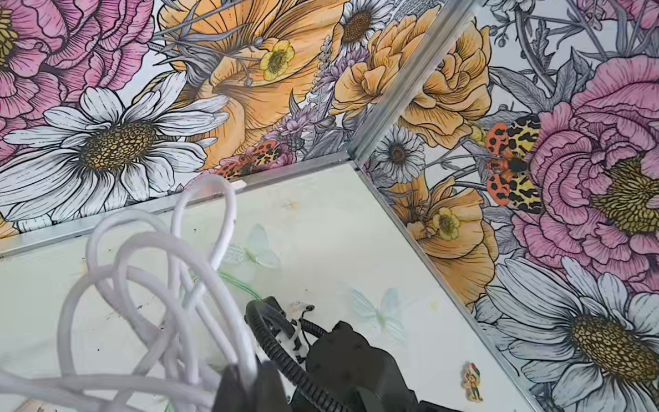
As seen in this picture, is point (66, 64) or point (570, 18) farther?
point (570, 18)

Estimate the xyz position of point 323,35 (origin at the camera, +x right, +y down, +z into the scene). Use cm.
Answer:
(-1.2, -23.9, 55.2)

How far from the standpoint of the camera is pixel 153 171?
553 millimetres

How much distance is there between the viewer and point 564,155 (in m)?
0.666

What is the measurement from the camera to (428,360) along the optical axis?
26.78 inches

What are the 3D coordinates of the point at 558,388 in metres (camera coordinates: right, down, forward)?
(0.380, 0.289, 0.774)

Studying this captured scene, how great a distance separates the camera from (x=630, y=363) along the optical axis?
2.268ft

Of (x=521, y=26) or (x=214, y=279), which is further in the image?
(x=521, y=26)

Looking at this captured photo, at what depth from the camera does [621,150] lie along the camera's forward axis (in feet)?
2.036

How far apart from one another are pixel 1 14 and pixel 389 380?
431 mm

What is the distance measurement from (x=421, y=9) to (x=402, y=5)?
2.24 inches

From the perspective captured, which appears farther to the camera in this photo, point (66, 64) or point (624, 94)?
point (624, 94)

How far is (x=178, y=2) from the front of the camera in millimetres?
366

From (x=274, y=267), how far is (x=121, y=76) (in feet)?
1.216

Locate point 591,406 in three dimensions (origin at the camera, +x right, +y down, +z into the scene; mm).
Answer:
(411, 300, 745)

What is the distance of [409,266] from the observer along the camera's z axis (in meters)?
0.781

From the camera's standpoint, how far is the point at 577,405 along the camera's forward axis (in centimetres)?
76.1

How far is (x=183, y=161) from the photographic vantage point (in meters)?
0.580

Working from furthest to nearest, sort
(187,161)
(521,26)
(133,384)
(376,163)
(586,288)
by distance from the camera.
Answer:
(376,163), (586,288), (521,26), (187,161), (133,384)

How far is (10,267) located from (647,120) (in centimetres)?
87.4

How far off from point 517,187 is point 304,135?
381mm

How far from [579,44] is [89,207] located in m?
0.766

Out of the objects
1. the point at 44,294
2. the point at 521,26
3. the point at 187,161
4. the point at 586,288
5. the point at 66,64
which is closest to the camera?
the point at 66,64
